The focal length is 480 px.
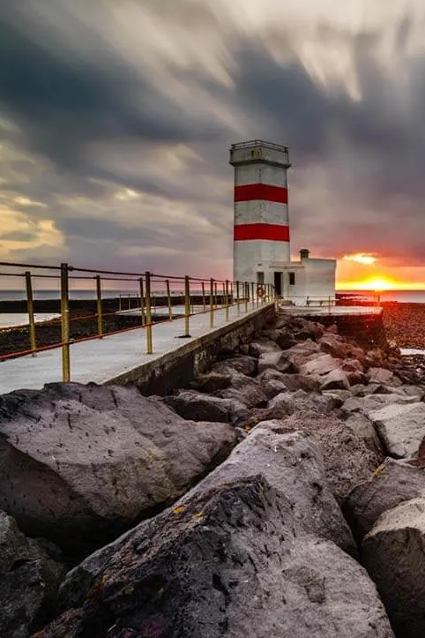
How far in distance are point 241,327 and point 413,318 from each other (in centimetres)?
2995

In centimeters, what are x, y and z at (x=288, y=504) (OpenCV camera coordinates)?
(32, 77, 197)

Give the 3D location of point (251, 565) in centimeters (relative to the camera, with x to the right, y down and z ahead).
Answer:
(13, 82, 159)

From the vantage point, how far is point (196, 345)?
706cm

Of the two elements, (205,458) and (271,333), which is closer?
(205,458)

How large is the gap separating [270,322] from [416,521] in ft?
45.8

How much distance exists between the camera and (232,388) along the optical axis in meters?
5.66

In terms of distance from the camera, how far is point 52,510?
7.39 feet

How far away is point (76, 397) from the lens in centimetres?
288

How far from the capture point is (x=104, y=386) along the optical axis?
10.6 feet

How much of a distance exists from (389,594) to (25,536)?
5.00 ft

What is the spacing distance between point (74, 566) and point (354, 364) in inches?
310

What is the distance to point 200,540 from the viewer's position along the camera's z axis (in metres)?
1.56

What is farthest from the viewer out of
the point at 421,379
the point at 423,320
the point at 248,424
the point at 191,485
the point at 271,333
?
the point at 423,320

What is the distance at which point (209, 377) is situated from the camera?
6.34m

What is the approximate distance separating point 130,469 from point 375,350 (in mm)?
13199

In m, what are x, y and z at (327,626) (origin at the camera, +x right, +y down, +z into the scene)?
(0.37, 0.99, 1.54)

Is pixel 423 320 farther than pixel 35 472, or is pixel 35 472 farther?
pixel 423 320

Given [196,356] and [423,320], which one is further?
[423,320]

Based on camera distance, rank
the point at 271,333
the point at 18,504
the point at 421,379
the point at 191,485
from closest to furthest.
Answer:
the point at 18,504 → the point at 191,485 → the point at 421,379 → the point at 271,333

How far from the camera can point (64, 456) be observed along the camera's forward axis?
2.34m

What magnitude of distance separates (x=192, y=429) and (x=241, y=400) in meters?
2.21

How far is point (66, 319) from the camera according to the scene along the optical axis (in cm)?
432
